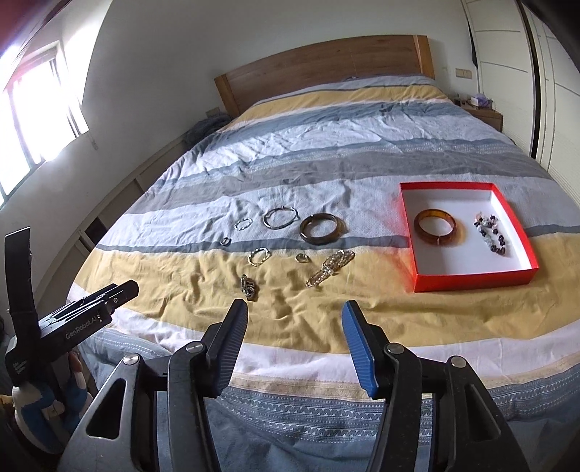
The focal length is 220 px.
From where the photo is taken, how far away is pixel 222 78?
1.512 metres

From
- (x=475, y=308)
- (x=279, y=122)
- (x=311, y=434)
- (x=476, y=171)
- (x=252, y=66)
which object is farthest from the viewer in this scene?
(x=252, y=66)

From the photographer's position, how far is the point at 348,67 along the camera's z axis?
4.230ft

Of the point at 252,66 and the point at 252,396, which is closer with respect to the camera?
the point at 252,396

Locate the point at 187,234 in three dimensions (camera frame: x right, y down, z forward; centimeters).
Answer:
(-26.8, -3.2, 50.8)

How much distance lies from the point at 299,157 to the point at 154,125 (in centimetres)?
164.9

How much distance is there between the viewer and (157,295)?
1.272 feet

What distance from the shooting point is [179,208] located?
64.5 cm

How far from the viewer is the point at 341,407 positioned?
0.595 ft

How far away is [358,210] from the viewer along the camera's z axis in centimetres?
39.8

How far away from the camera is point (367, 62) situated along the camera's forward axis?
122.5 cm

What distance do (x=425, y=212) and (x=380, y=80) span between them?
1425 millimetres

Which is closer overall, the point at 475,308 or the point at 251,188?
the point at 475,308

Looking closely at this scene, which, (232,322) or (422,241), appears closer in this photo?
(232,322)

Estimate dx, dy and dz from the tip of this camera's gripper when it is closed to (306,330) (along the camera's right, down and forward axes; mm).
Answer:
(13, 66, 135)

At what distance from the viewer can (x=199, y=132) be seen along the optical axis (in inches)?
67.74

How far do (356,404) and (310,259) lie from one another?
225mm

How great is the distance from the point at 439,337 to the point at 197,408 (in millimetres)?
254

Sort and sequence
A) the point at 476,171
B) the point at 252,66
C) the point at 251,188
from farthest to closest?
1. the point at 252,66
2. the point at 251,188
3. the point at 476,171

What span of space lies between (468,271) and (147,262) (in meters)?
0.660

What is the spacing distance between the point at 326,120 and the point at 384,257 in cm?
85.3

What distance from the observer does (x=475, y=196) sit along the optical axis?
1.040ft

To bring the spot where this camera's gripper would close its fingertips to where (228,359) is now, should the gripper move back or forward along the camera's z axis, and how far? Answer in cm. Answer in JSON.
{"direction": "back", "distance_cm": 5.4}

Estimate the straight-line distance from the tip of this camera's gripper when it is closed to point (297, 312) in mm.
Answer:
165

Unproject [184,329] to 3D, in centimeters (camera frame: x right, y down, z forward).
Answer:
(-18.0, 13.3, 31.3)

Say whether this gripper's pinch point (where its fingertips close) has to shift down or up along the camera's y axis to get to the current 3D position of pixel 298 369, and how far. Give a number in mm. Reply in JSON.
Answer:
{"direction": "down", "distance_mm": 100}

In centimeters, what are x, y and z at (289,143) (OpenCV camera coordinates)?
(-2.3, -39.7, 79.5)
